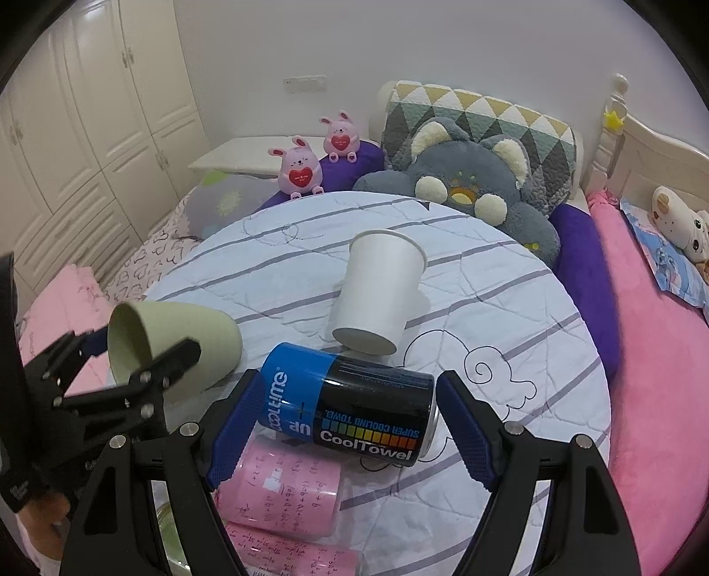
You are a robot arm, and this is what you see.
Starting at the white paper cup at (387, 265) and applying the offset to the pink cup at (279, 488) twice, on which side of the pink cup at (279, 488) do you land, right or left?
left
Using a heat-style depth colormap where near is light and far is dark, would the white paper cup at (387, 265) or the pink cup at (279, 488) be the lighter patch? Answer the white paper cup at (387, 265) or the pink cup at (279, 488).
the pink cup
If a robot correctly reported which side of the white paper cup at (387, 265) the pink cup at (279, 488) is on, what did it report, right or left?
left
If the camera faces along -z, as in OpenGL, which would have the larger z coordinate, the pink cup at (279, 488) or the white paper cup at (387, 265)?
the pink cup
